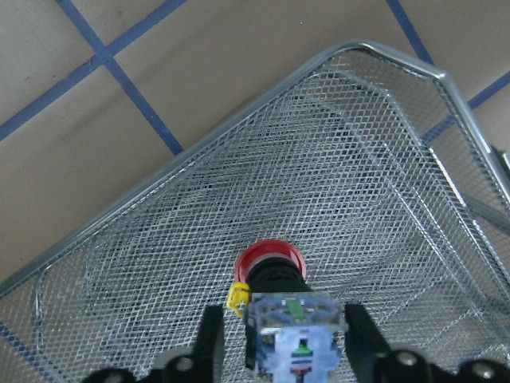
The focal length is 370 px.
Question: how far to the button near (271, 260) from the fingertips
Tell me briefly.
Answer: Something like 94 mm.

